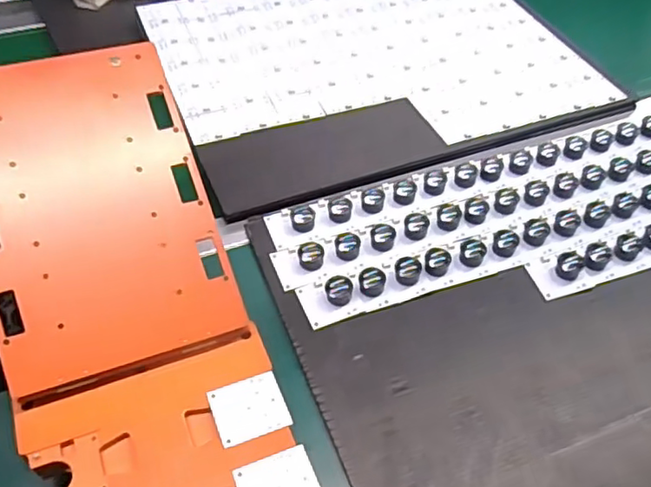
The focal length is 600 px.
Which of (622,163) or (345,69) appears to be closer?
(622,163)

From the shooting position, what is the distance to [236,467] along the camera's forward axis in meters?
0.371

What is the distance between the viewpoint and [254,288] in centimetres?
50.4

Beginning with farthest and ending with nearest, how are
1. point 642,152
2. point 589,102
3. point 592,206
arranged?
point 589,102 > point 642,152 > point 592,206

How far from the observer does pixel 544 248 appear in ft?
1.749

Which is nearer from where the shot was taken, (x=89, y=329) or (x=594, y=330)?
(x=89, y=329)

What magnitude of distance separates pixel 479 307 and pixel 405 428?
0.131 metres

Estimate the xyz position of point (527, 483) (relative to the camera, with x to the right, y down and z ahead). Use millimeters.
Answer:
(139, 165, 393)

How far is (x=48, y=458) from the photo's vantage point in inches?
14.82

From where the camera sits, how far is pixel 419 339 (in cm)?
46.2

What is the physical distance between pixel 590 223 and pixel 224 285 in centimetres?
34.0

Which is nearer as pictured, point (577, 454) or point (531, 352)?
point (577, 454)

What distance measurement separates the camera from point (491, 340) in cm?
46.8

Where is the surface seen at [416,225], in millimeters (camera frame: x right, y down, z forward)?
(82, -14, 536)

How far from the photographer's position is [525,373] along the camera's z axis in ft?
1.472

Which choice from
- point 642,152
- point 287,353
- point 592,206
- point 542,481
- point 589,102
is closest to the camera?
point 542,481

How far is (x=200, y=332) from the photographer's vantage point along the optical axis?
0.424m

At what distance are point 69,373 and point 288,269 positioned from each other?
19.2 centimetres

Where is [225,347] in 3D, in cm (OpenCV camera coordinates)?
(-7.2, 7.7, 43.3)

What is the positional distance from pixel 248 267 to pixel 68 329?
0.538 ft

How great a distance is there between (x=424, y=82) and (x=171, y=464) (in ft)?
1.617

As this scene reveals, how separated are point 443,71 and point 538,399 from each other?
0.415 m

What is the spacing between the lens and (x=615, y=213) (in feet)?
1.823
